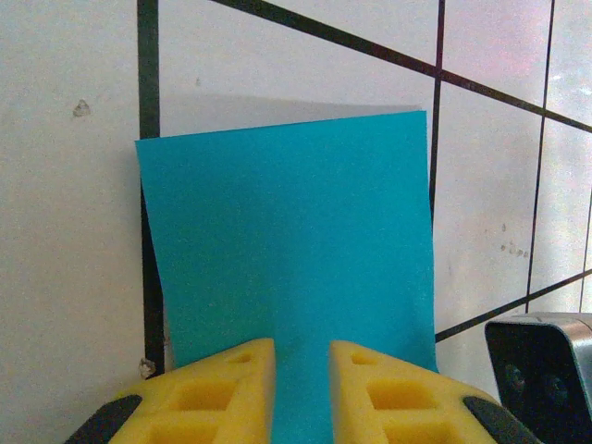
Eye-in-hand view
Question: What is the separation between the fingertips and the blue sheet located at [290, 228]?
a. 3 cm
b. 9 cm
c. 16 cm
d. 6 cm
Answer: a.

